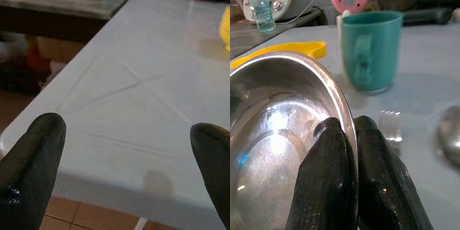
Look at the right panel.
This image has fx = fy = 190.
Of pixel [318, 115] and pixel [379, 93], the shallower in depth is pixel [318, 115].
The range from the camera to pixel [280, 175] is 12.7 cm.
From the lens, pixel [264, 135] is about 15.1 cm away.
The scene depth at pixel [397, 164] is 6.5 cm.
The vector from pixel [378, 97] to pixel [232, 174] has a length of 19.5 cm.
Measured from the camera, pixel [232, 174] is 15.0 cm away.
Measured from the camera, pixel [378, 97] is 27.0 cm away.
